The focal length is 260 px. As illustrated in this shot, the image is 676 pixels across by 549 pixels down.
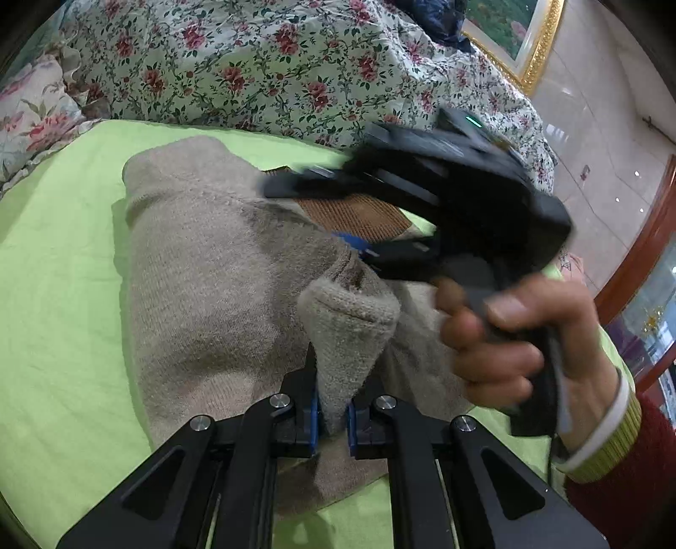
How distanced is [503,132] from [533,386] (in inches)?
28.09

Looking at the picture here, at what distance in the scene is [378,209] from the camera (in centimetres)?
31.1

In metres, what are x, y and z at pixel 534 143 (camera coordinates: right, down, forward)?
(0.648, -0.458, 0.564)

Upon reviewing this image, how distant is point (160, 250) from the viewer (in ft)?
0.403

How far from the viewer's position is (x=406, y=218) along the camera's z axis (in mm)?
326

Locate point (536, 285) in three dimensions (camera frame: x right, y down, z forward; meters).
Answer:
(0.090, 0.001, 0.091)

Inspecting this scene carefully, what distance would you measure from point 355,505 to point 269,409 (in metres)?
0.122

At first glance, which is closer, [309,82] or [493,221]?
[493,221]

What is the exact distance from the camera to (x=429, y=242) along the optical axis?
0.153m

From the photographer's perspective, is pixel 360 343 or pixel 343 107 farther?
pixel 343 107

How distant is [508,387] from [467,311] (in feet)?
0.146

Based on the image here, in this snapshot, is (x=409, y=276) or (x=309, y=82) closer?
(x=409, y=276)

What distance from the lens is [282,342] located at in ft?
0.389

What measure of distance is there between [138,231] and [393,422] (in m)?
0.175

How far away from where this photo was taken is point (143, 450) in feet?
0.295

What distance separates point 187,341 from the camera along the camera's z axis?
10.2cm

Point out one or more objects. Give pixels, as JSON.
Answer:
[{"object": "gilt-framed painting", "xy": [524, 38]}, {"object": "rose-print quilt", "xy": [253, 63]}, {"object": "pale glossy floor", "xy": [599, 139]}, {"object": "lime-green sheet", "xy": [55, 338]}, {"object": "beige knit sweater", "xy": [203, 270]}]

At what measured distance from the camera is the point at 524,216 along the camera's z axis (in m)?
0.094
